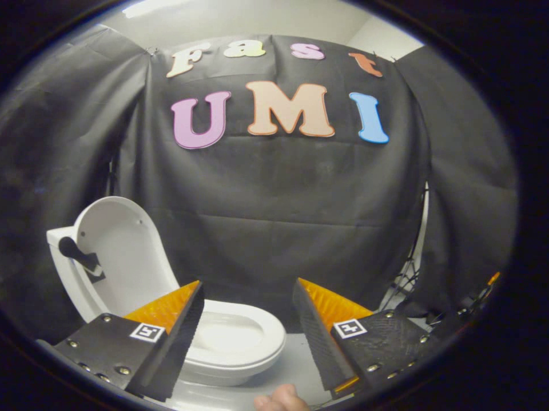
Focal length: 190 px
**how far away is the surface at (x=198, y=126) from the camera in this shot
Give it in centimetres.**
72.5cm

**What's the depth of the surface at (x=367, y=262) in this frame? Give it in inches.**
27.9in

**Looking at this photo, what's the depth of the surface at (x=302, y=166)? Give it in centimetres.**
70.7cm

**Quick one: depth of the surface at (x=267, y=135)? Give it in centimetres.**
70.7cm

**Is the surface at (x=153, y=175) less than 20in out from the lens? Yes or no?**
No

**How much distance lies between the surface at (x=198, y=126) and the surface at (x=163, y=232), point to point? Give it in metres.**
0.582m

